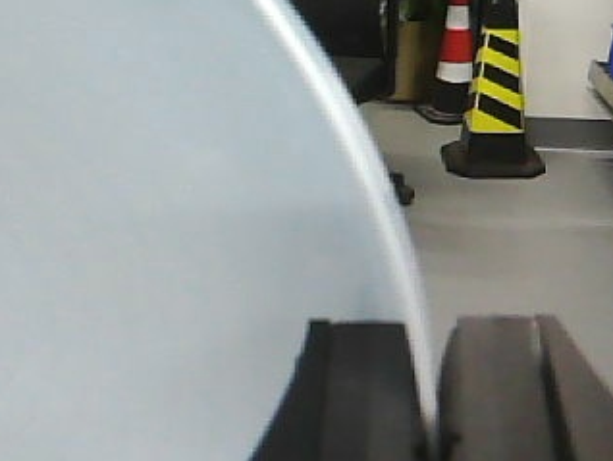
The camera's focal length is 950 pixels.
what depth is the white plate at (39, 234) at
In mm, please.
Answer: 154 mm
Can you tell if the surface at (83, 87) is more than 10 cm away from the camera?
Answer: yes
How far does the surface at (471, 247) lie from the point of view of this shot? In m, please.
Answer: 2.650 m
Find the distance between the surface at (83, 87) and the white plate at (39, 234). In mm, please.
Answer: 25 mm
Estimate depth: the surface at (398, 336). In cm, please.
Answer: 10.3 cm
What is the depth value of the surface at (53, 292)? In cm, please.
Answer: 15.6 cm
